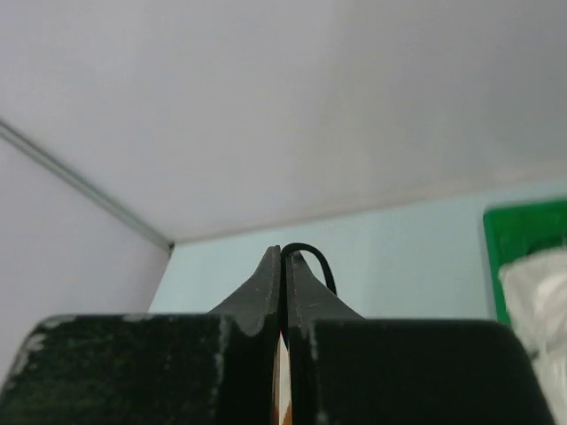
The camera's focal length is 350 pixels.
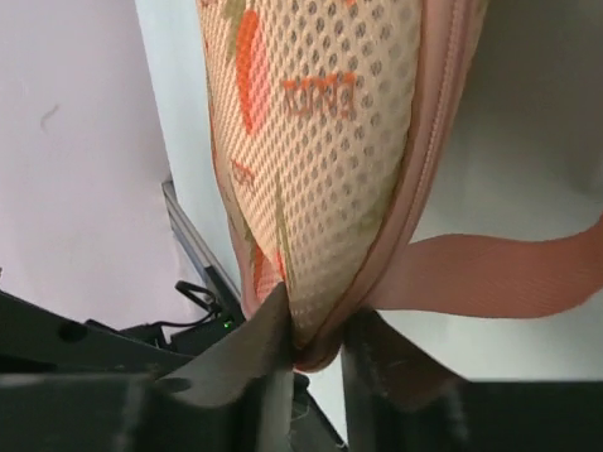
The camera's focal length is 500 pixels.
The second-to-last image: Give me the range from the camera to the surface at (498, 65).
17.7 in
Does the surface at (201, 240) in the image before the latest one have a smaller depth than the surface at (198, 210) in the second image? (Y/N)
N
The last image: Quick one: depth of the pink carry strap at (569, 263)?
4.7 in
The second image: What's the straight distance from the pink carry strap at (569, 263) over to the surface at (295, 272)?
2.7 in
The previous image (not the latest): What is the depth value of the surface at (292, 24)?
18.1 in
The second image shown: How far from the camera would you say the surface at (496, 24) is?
4.9 in
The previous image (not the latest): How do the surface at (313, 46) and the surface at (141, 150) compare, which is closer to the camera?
The surface at (313, 46)
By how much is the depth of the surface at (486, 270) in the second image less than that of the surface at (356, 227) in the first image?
23.5 in
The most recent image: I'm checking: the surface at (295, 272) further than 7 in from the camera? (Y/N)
N
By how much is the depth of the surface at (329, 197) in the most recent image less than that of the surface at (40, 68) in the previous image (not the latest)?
19.5 in
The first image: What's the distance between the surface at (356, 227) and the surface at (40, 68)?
25.9 in
